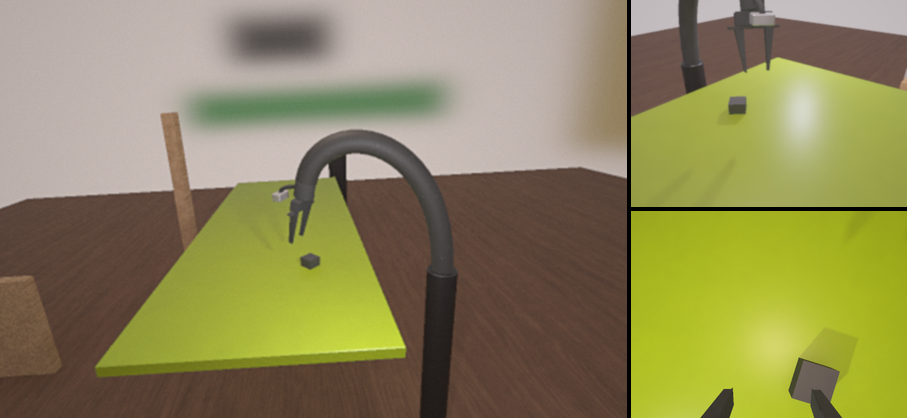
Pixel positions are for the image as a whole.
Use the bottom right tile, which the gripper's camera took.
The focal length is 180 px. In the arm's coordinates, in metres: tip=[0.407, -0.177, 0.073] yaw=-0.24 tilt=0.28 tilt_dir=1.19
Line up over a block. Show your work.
Block: at (812, 379)
Where the gripper would land: (769, 369)
Gap right in the image: about 0.052 m
Gap up in the image: about -0.007 m
Image right, in the arm's axes = (cos(yaw), sin(yaw)) = (cos(-0.24), sin(-0.24)) = (0.971, -0.238)
Image up, in the arm's axes = (-sin(yaw), cos(yaw)) = (0.238, 0.971)
Move = gap right * image right + gap up * image up = 0.052 * (0.971, -0.238) + (-0.007) * (0.238, 0.971) = (0.049, -0.019) m
New position = tip + move = (0.407, -0.177) + (0.049, -0.019) = (0.456, -0.196) m
Distance to move = sqrt(0.049^2 + (-0.019)^2) = 0.053 m
Already lined up (within 0.02 m)? 0.053 >= 0.02, so no
